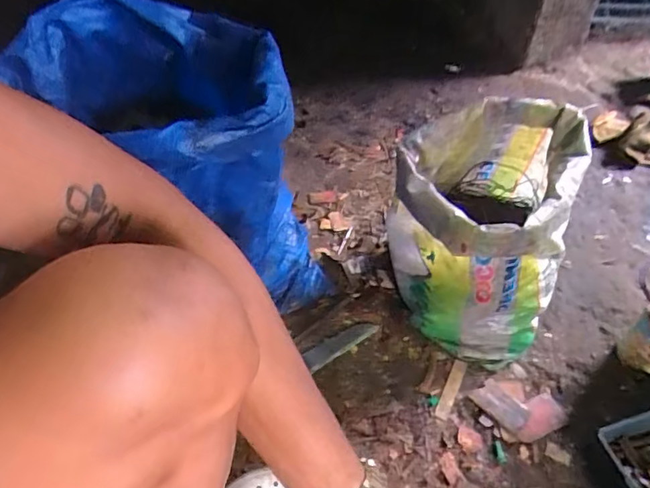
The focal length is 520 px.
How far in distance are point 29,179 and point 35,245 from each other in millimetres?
39

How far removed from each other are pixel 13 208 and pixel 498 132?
2.409 feet

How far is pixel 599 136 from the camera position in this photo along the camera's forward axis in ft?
4.120

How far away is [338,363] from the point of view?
0.820 metres

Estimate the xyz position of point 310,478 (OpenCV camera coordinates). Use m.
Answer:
(-0.010, 0.157, 0.346)

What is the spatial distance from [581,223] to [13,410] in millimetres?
1058

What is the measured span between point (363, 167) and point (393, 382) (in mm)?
527

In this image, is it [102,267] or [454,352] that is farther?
[454,352]

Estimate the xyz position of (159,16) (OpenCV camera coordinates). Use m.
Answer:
(-0.224, -0.308, 0.699)

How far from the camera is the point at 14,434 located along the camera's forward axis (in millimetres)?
215

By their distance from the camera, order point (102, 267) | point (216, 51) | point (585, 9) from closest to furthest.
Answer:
point (102, 267)
point (216, 51)
point (585, 9)

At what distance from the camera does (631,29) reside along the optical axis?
1.609 m

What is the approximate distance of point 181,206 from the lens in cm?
35.5

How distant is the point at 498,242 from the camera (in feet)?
2.093

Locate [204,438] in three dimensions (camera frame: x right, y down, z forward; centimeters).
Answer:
(-6.3, 10.1, 26.9)

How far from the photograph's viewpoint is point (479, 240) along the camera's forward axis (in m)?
0.640

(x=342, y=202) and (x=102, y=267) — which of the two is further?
(x=342, y=202)

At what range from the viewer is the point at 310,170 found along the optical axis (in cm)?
114.9

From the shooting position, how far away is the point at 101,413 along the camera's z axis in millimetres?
208

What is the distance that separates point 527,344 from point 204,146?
1.987 ft

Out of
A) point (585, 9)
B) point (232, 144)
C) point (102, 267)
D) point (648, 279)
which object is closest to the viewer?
point (102, 267)

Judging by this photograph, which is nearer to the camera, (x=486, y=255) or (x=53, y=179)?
(x=53, y=179)

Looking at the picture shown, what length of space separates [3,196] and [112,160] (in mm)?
81
